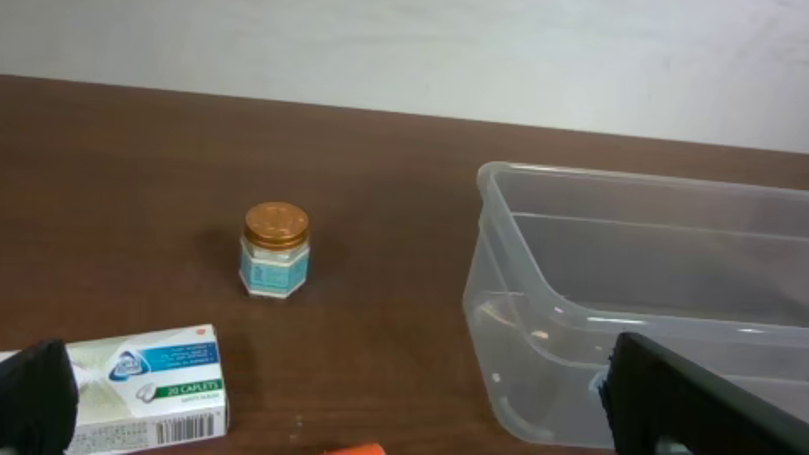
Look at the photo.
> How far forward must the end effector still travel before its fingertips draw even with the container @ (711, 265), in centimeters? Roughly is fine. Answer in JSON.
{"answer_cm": 23}
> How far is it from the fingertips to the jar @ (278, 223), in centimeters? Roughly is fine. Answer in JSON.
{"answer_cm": 25}
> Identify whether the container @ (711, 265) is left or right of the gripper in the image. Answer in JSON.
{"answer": "right"}
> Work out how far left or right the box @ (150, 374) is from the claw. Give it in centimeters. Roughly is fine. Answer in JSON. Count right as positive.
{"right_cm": -9}
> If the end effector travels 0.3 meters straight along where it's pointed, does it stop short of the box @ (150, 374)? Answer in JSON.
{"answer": false}
